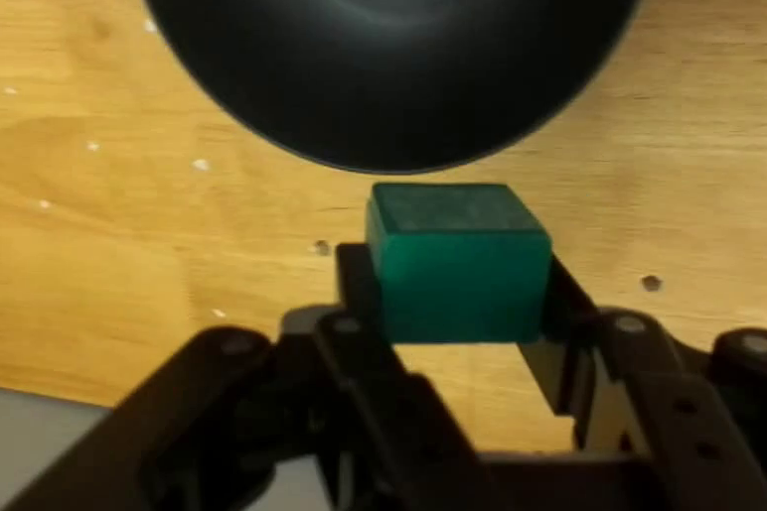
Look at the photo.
<question>Width of the green block please. A rough figure will do.</question>
<answer>0.03 m</answer>
<question>Need depth of the green block from the camera. A rough figure will do.</question>
<answer>0.14 m</answer>
